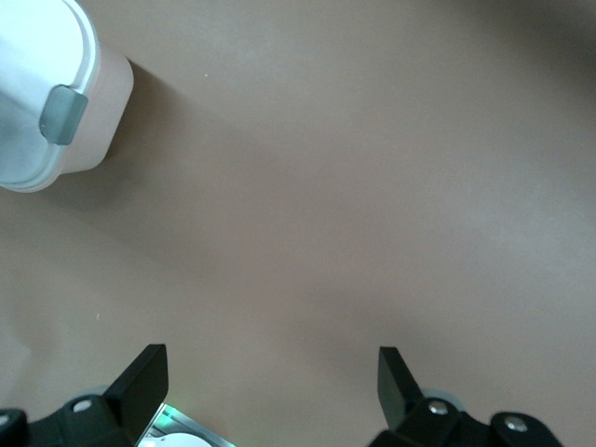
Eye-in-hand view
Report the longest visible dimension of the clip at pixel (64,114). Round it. 0.07 m
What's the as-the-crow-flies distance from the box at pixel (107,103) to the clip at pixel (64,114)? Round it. 0.08 m
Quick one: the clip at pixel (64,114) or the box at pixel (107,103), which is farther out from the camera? the box
